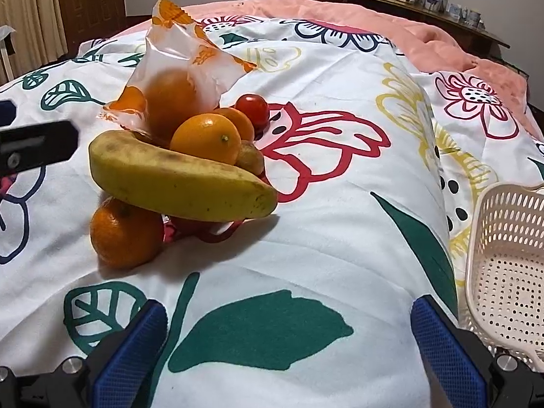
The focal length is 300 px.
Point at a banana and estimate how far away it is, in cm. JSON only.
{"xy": [149, 177], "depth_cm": 11.7}
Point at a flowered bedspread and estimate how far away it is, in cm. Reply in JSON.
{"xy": [294, 405], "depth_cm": 7.8}
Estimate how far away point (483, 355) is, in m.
0.07
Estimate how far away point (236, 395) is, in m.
0.08
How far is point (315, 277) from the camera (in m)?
0.12
